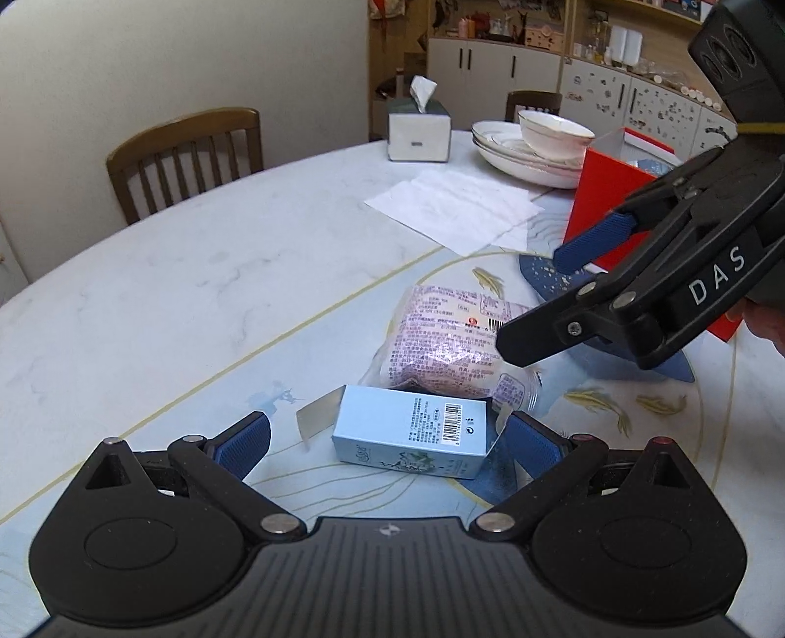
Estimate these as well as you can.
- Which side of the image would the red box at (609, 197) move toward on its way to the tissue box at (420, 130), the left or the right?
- left
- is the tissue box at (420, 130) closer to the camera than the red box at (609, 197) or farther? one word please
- farther
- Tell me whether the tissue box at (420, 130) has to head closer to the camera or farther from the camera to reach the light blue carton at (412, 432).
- closer
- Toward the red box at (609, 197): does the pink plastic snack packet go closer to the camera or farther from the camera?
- farther
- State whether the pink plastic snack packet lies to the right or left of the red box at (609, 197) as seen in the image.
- left
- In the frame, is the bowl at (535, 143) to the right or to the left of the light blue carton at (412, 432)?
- right
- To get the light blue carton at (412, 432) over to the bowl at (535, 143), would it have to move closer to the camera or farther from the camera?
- farther
